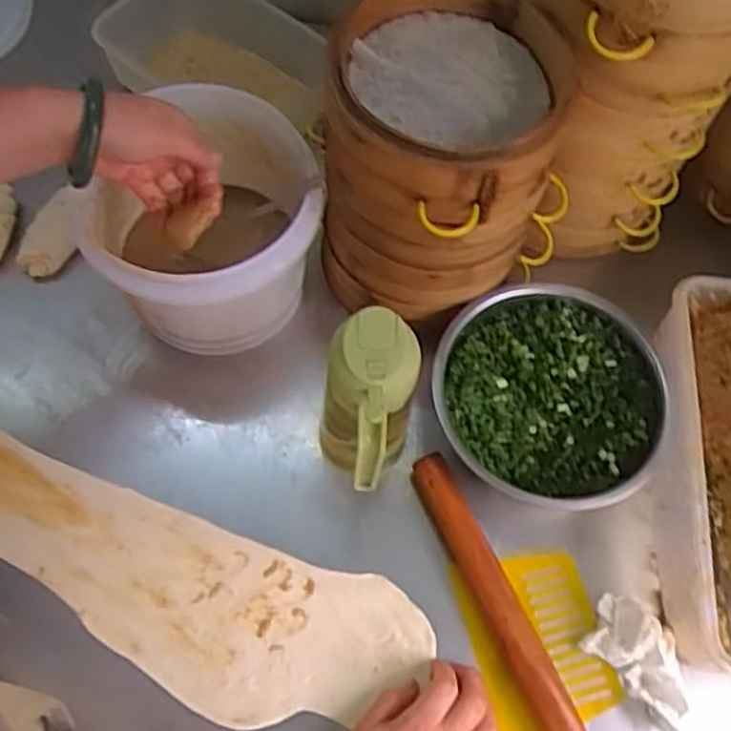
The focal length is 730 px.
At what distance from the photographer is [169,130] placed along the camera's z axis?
1.624 feet

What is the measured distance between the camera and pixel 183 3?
787 millimetres

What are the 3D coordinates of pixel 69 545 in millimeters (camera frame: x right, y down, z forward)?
(-238, 145, 589)

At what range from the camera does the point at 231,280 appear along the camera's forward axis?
1.759ft

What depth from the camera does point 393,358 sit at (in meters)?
0.492

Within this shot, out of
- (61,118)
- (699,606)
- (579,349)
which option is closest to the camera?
(61,118)

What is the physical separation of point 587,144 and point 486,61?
0.110 metres

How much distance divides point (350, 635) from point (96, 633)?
0.648 feet

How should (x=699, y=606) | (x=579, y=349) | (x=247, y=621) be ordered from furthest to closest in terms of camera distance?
(x=579, y=349), (x=247, y=621), (x=699, y=606)

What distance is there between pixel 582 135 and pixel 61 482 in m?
0.506

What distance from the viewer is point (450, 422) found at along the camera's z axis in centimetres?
61.0

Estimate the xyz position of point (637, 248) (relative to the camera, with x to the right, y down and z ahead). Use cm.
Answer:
(26.7, -11.5, 71.9)

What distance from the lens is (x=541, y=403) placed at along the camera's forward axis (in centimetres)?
65.0

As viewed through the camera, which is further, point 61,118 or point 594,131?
point 594,131

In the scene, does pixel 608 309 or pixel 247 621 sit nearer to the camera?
pixel 247 621

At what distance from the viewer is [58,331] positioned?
2.176 feet

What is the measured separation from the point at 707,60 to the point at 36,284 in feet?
1.931

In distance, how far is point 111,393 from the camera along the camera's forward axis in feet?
2.110

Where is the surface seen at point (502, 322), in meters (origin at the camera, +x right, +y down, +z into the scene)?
(0.122, -0.039, 0.655)

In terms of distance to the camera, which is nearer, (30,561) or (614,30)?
(614,30)

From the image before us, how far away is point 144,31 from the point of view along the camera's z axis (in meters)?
0.809

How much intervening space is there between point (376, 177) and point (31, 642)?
44.3 cm

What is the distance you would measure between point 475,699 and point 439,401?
0.229m
